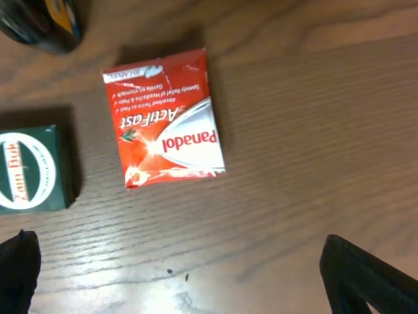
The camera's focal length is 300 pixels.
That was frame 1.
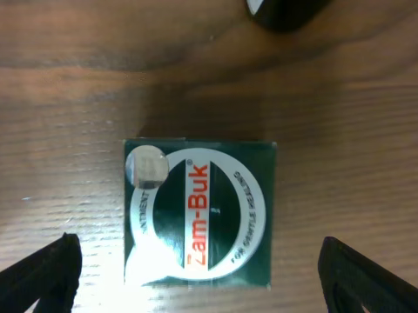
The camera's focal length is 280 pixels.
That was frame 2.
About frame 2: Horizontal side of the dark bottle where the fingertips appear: left
